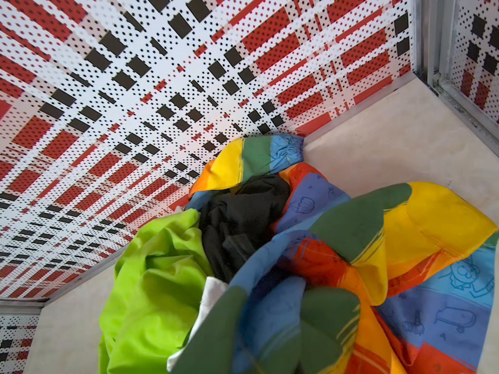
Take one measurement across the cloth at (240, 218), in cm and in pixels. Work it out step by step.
Real size ≈ 14.4 cm
Edge pixels: (206, 254), (280, 177)
Size in pixels = sqrt((280 - 206)^2 + (254 - 177)^2) = 107 px
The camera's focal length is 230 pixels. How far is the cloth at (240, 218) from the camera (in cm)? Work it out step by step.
Depth = focal length * real size / size in pixels = 230 * 14.4 / 107 = 31.0 cm
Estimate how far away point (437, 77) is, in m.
0.367
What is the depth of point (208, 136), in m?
0.434
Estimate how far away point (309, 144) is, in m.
0.414
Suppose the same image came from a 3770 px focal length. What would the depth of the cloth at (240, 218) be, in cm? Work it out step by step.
Depth = focal length * real size / size in pixels = 3770 * 14.4 / 107 = 507.4 cm
